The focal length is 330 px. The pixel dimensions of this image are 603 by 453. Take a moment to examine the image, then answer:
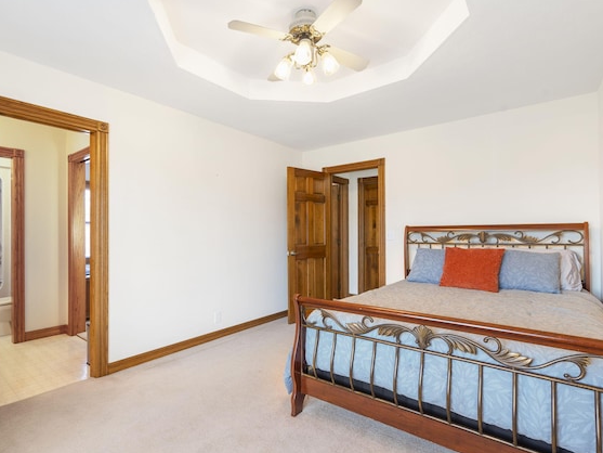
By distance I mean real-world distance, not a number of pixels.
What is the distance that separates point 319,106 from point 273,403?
2561 mm

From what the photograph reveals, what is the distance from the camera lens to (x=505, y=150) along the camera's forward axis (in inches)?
131

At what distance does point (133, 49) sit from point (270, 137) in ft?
7.08

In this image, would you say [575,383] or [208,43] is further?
[208,43]

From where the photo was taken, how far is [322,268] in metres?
4.51

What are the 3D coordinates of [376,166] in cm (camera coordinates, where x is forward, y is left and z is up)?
(422, -95, 77)

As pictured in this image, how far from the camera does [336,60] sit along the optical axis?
216cm

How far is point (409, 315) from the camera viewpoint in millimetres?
1663

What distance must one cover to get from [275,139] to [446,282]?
105 inches

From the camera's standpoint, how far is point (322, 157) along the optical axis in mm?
4741

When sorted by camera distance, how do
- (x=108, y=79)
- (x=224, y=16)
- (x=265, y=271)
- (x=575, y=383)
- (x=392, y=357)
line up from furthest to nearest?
(x=265, y=271) → (x=108, y=79) → (x=224, y=16) → (x=392, y=357) → (x=575, y=383)

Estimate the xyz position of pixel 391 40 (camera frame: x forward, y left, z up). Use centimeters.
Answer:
(236, -64, 132)

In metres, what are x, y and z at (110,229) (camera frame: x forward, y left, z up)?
(2.72, 1.60, -0.02)

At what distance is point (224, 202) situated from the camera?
3.72 meters

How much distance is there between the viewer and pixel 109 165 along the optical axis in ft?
8.90

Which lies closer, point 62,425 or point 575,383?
point 575,383

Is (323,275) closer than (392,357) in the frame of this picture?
No

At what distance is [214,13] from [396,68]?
1.42 m

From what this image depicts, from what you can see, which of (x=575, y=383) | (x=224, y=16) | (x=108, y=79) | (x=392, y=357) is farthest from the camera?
(x=108, y=79)

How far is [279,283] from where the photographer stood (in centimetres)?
446

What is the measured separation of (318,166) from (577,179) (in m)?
2.88

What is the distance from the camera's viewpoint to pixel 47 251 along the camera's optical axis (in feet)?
12.0

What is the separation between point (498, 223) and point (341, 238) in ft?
8.42
